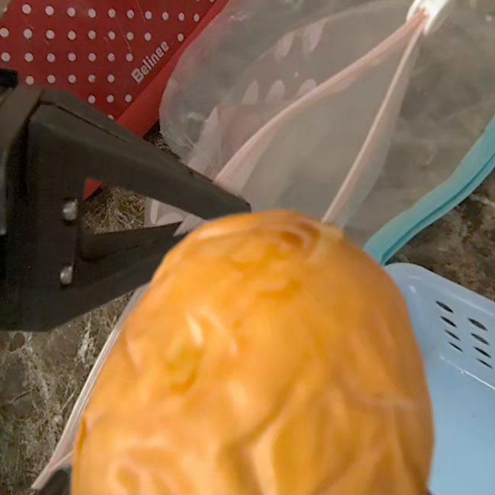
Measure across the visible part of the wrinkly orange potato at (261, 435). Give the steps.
Actual size ~ 5.2 cm
Edges: (77, 435), (434, 435)
Size in the image = 434 - 77 = 357 px
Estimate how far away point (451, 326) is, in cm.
24.0
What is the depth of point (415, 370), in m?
0.075
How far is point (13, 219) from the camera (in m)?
0.144
